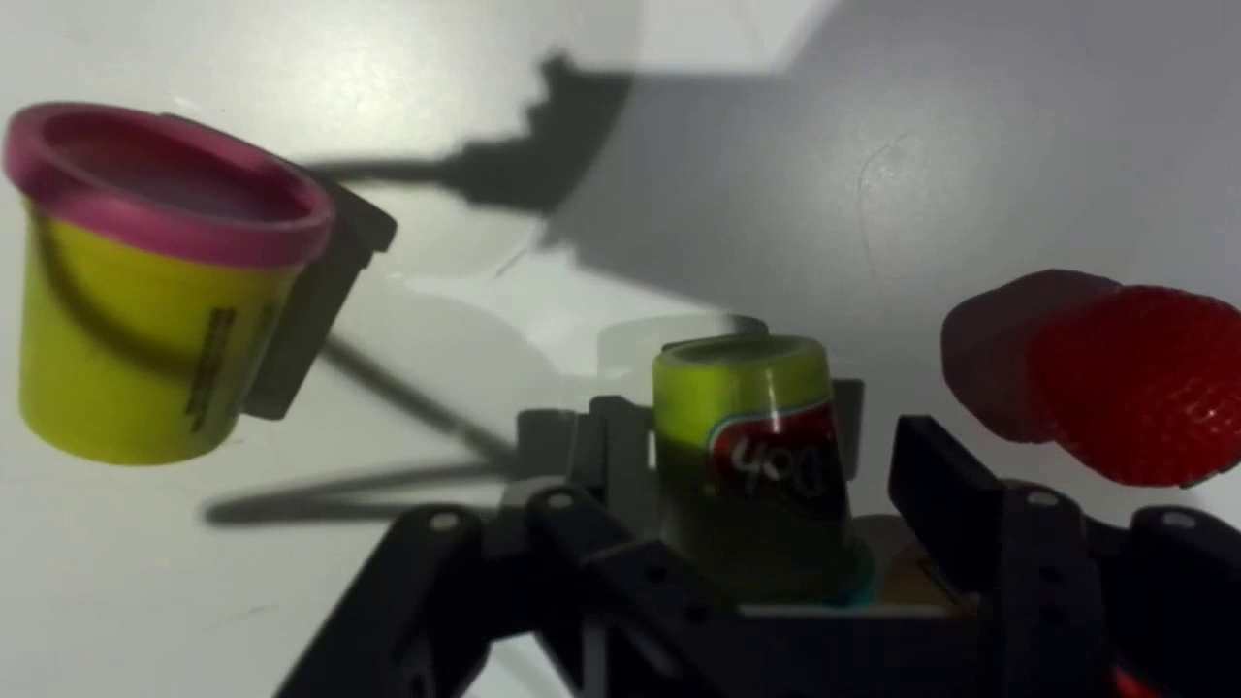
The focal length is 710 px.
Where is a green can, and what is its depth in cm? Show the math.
Pixel: (760, 476)
Opposite edges: (654, 487), (840, 461)
Size in the image = √((840 - 654)² + (487 - 461)²) = 188 px
Real size ≈ 3.9 cm
Depth = focal length × real size / size in the image = 710 × 3.9 / 188 = 14.7 cm
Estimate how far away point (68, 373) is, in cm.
12.5
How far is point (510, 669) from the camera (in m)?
0.20
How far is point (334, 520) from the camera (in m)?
0.18
